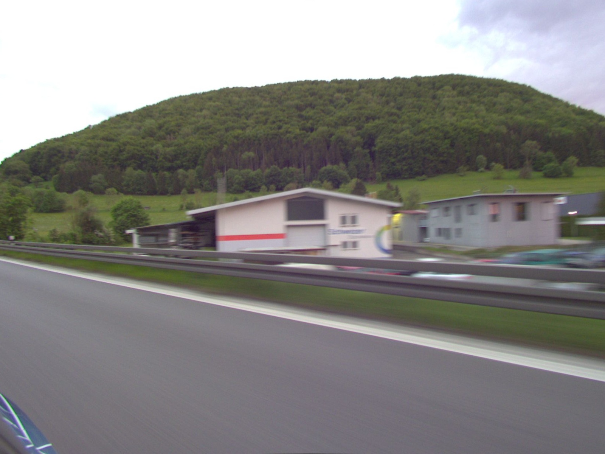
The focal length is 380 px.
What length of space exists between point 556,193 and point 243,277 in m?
54.9

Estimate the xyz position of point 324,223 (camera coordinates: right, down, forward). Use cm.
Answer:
(265, -39, 4489)

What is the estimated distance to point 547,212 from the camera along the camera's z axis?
5090 centimetres

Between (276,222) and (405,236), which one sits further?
(405,236)

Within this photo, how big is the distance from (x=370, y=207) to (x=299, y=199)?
8.74 metres

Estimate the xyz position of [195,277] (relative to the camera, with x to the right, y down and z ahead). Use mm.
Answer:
(-2885, 1333, 10242)

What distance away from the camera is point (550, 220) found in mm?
51138

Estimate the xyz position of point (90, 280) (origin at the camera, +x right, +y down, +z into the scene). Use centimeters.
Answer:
(-676, 165, 1220)

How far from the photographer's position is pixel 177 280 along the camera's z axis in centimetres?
1044

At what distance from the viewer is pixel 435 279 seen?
5546mm

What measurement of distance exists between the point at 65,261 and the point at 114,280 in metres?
6.93

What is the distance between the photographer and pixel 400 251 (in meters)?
64.2

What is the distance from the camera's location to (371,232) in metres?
45.6

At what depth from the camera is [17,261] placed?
69.1ft

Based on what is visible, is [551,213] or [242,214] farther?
[551,213]

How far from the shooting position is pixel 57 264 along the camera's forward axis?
17.5 m

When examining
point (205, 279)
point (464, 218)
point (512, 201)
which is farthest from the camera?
point (464, 218)

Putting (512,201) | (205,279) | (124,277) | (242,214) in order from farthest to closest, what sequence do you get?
1. (512,201)
2. (242,214)
3. (124,277)
4. (205,279)

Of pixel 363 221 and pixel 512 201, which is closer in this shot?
pixel 363 221

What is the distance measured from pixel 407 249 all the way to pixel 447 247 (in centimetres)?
1101

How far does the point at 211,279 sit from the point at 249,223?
3399cm

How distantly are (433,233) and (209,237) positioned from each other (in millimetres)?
37193

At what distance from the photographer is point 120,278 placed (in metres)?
12.7
